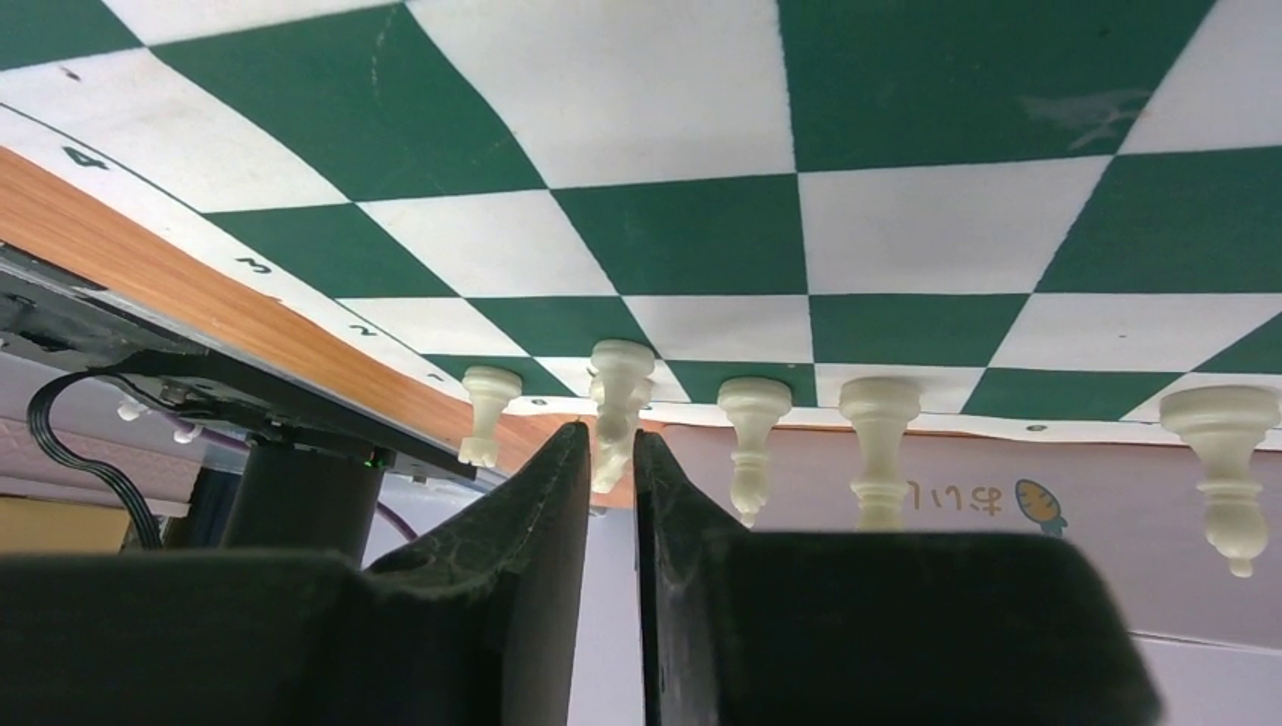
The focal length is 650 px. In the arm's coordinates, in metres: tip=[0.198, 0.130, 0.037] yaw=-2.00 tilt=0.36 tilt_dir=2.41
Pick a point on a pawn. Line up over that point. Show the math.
Pawn: pixel (1222, 416)
Spot straight below the gripper: (615, 383)
Gap right in the image ≈ 0.129 m
Gap up in the image ≈ 0.014 m (as if seen from straight overhead; perspective puts the point's pixel below the landing spot)
Image right, in the arm's axes = (cos(yaw), sin(yaw)) = (cos(-2.00), sin(-2.00)) = (-0.416, -0.909)
Image up, in the arm's axes = (-sin(yaw), cos(yaw)) = (0.909, -0.416)
Move = gap right × image right + gap up × image up = 0.129 × (-0.416, -0.909) + 0.014 × (0.909, -0.416) = (-0.041, -0.123) m
New position = tip + move = (0.198, 0.130) + (-0.041, -0.123) = (0.157, 0.007) m
Length of the move = √((-0.041)² + (-0.123)²) = 0.130 m
Lined up before the move (within 0.02 m)? 0.130 ≥ 0.02, so no
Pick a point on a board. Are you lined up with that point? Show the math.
Board: pixel (817, 192)
Spot straight below the gripper: (615, 383)
Gap right in the image ≈ 0.031 m
Gap up in the image ≈ 0.068 m
Image right, in the arm's axes = (cos(yaw), sin(yaw)) = (cos(-2.00), sin(-2.00)) = (-0.416, -0.909)
Image up, in the arm's axes = (-sin(yaw), cos(yaw)) = (0.909, -0.416)
Move = gap right × image right + gap up × image up = 0.031 × (-0.416, -0.909) + 0.068 × (0.909, -0.416) = (0.049, -0.056) m
New position = tip + move = (0.198, 0.130) + (0.049, -0.056) = (0.247, 0.074) m
Length of the move = √(0.049² + (-0.056)²) = 0.074 m
Lined up (within 0.02 m)? 0.074 ≥ 0.02, so no
